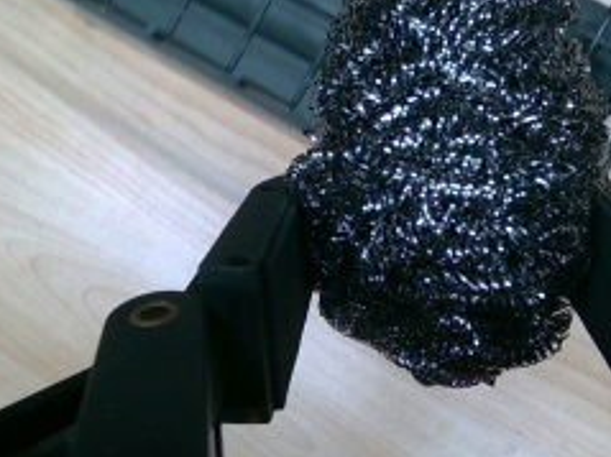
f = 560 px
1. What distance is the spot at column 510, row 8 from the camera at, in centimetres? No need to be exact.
It's about 7 centimetres away.
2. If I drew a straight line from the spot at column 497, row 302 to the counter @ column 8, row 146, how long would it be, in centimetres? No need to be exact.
Roughly 27 centimetres in a straight line.
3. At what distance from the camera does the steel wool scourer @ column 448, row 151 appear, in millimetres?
Around 69 millimetres.
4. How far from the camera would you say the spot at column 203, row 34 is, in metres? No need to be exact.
The depth is 0.23 metres.
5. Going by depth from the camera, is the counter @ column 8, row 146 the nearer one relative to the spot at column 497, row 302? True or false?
false
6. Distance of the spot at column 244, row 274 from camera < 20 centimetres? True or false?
true
